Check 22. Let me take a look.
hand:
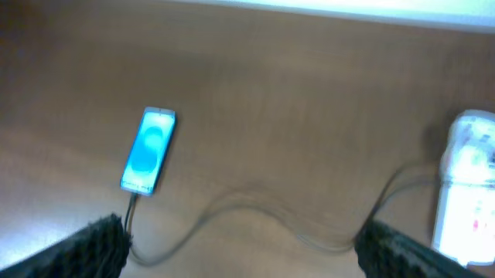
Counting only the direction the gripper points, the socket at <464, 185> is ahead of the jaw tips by 8.8 inches.
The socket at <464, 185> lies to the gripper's right.
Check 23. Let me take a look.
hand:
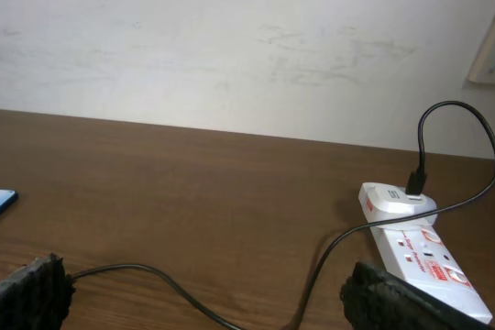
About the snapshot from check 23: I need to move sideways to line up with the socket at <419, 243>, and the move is 8.8 inches right.
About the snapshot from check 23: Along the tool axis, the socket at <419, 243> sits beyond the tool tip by 7.2 inches.
